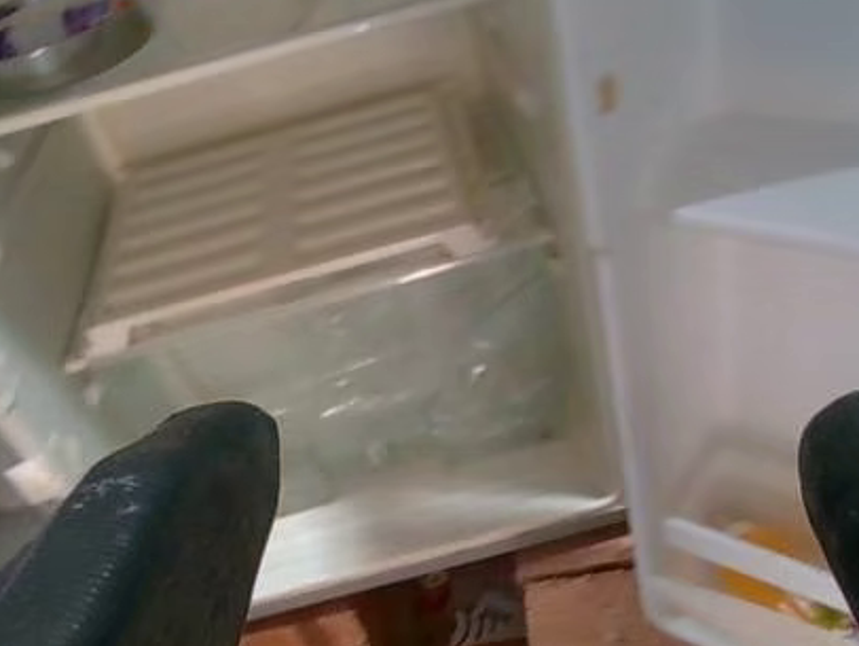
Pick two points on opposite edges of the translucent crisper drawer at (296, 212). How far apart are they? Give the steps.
Real span ~ 32.1 cm
Endpoints: (95, 269), (472, 163)
Apparent span = sqrt((472 - 95)**2 + (269 - 163)**2) = 392 px
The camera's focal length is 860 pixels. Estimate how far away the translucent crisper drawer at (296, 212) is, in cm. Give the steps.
Depth = focal length * real span / apparent span = 860 * 32.1 / 392 = 70.4 cm
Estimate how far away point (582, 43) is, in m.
0.343
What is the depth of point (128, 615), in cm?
6.2
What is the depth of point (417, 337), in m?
0.719
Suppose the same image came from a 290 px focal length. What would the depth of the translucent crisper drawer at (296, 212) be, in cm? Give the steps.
Depth = focal length * real span / apparent span = 290 * 32.1 / 392 = 23.7 cm
